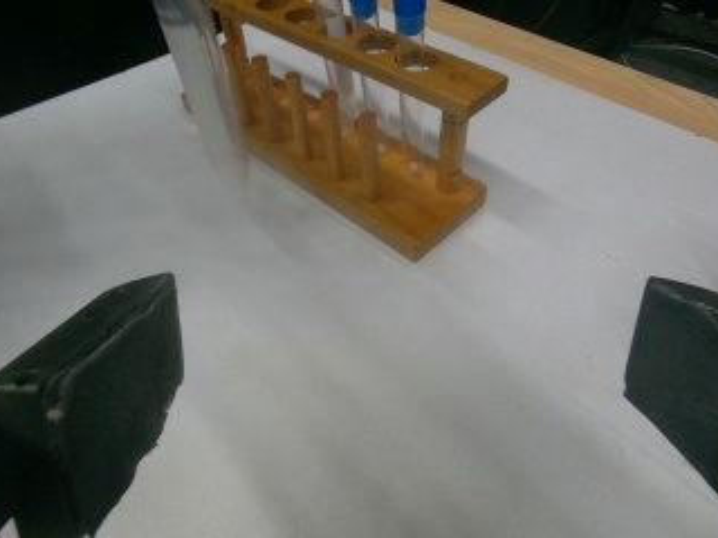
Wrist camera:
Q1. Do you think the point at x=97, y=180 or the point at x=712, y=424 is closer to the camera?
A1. The point at x=712, y=424.

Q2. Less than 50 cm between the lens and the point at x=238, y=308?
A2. Yep.

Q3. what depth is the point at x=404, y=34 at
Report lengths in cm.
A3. 23.9 cm.

